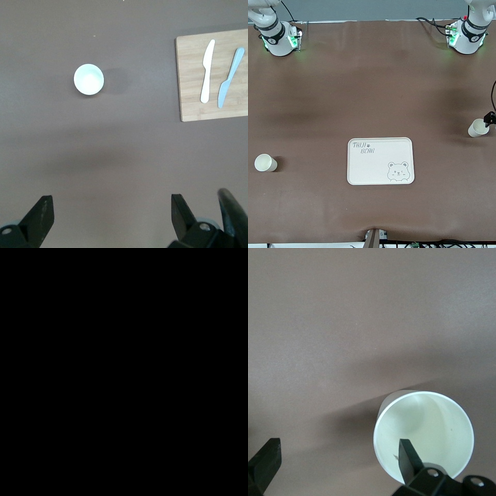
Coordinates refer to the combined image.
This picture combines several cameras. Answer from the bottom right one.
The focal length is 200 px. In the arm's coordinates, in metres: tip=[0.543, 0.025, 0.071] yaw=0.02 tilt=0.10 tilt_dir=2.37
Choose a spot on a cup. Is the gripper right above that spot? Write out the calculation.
Cup: pixel (433, 426)
Where the gripper would land: (348, 424)
Gap right in the picture ≈ 0.092 m
Gap up in the picture ≈ 0.004 m
Picture right, in the arm's axes = (cos(yaw), sin(yaw)) = (cos(0.02), sin(0.02)) = (1.000, 0.020)
Picture up, in the arm's axes = (-sin(yaw), cos(yaw)) = (-0.020, 1.000)
Move = gap right × picture right + gap up × picture up = 0.092 × (1.000, 0.020) + 0.004 × (-0.020, 1.000) = (0.092, 0.006) m
Target = tip + move = (0.543, 0.025) + (0.092, 0.006) = (0.635, 0.031) m
Distance to move = √(0.092² + 0.006²) = 0.092 m
Lined up (within 0.02 m)? 0.092 ≥ 0.02, so no
